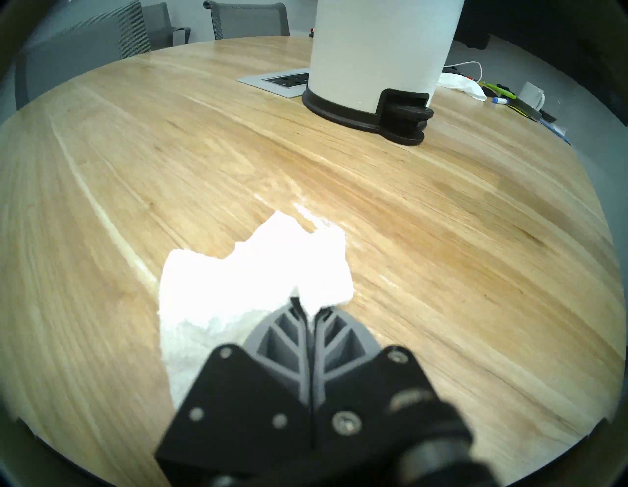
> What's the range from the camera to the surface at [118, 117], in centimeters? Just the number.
24.3
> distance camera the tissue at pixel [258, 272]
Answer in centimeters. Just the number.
12.3
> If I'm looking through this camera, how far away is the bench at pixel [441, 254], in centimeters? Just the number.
15.8
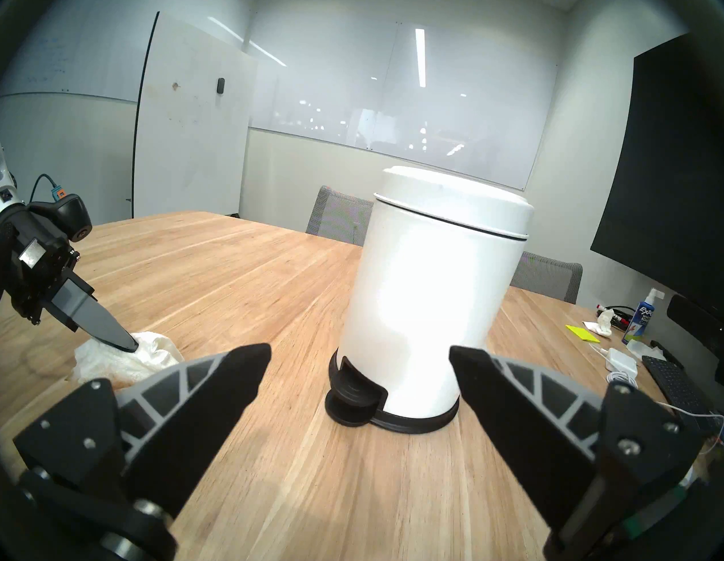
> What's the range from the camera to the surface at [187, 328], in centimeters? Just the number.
37.8
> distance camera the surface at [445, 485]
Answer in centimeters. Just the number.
25.0
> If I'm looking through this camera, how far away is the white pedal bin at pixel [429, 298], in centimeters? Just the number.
25.1
